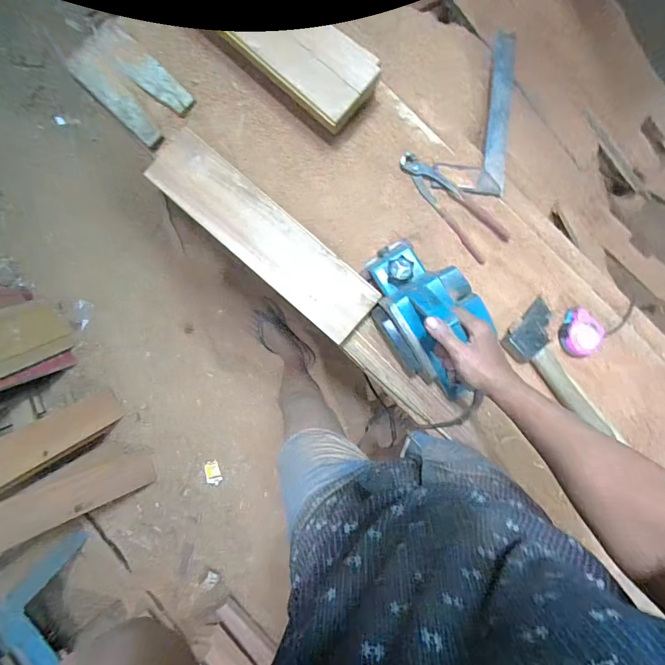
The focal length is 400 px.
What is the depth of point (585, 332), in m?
0.654
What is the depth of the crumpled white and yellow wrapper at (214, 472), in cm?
132.1
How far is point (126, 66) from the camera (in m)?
0.657
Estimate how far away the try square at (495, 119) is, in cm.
69.3
